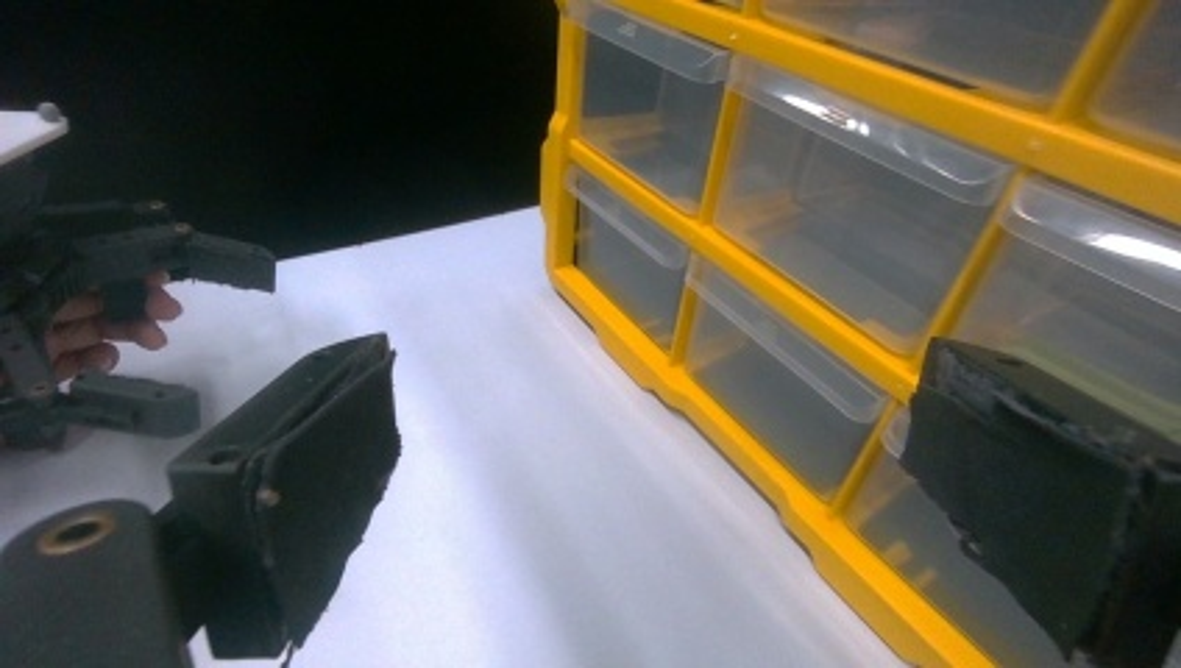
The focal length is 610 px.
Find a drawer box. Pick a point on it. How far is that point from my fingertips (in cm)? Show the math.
Where the fingertips would meet: at (637, 368), depth: about 11.2 cm
Drawer box: at (859, 196), depth: about 22.8 cm
Ahead = object depth - fingertip depth = 22.8 - 11.2 = 11.6 cm
Right of the fingertips: about 9.3 cm
Down from the fingertips: about -5.8 cm
Distance = sqrt(ahead^2 + right^2 + down^2) = sqrt(11.6^2 + 9.3^2 + (-5.8)^2) = 16.0 cm
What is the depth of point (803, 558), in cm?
29.8
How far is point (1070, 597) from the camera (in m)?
0.07
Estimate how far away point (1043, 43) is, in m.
0.17
